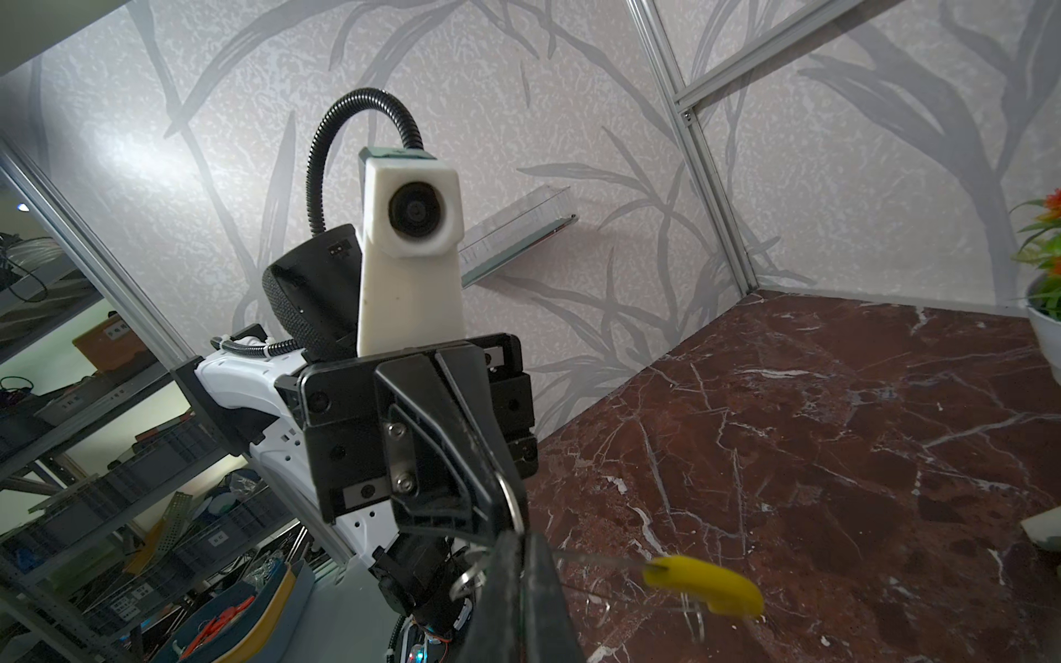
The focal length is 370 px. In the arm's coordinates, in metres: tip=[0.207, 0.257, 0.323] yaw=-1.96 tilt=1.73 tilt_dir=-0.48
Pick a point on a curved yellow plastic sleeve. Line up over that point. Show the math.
Curved yellow plastic sleeve: pixel (720, 578)
Spot straight below the gripper: below the image
Gap right in the image ≈ 0.045 m
Gap up in the image ≈ 0.020 m
Image right, in the arm's axes = (cos(yaw), sin(yaw)) = (cos(-1.96), sin(-1.96)) = (-0.379, -0.925)
Image up, in the arm's axes = (-sin(yaw), cos(yaw)) = (0.925, -0.379)
Move = gap right * image right + gap up * image up = 0.045 * (-0.379, -0.925) + 0.020 * (0.925, -0.379) = (0.001, -0.049) m
Target = tip + move = (0.207, 0.257) + (0.001, -0.049) = (0.208, 0.208) m
Length of the move = sqrt(0.001^2 + (-0.049)^2) = 0.049 m
Lined up to begin with (within 0.02 m)? 0.049 >= 0.02, so no
